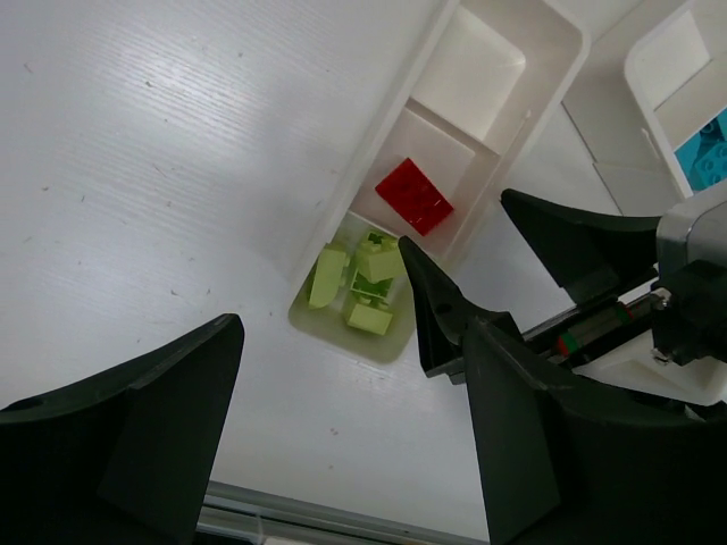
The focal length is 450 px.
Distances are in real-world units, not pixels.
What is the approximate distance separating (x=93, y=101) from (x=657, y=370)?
1.146 ft

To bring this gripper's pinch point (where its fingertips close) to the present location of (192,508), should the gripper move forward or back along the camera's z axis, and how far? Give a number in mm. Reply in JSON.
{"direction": "back", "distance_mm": 38}

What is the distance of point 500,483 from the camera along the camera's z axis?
0.102 meters

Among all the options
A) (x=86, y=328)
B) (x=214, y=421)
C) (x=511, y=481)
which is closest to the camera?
(x=511, y=481)

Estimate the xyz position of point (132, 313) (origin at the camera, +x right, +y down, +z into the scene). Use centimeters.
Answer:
(-17.9, 2.9, 34.3)

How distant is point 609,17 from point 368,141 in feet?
0.717

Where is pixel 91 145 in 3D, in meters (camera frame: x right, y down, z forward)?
(-0.186, -0.089, 0.302)

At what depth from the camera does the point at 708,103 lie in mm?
328

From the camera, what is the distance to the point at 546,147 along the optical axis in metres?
0.366

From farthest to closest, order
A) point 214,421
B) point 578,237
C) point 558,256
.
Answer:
point 558,256 > point 578,237 > point 214,421

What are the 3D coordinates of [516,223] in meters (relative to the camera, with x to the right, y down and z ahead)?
(0.093, -0.033, 0.271)

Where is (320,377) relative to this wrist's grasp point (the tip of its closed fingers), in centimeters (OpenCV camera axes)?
(-3.1, 7.2, 24.2)

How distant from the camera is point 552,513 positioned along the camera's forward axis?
7.2cm

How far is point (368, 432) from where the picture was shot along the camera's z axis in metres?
0.420

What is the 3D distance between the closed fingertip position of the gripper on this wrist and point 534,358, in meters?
0.065

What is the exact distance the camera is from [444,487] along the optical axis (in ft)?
1.512

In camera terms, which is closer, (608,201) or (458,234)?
(458,234)

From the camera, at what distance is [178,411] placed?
104 mm

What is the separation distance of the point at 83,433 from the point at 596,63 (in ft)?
1.136

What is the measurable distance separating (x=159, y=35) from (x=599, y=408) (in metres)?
0.330

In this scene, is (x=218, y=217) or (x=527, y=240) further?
(x=218, y=217)

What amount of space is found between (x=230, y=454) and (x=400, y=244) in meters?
0.268

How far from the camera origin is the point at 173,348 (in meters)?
0.112

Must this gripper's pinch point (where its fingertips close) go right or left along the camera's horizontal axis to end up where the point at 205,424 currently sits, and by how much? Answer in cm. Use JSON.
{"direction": "left", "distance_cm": 3.6}

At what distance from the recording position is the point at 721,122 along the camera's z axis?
13.89 inches

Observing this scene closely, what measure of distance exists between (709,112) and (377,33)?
9.72 inches

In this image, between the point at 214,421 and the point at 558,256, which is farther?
the point at 558,256
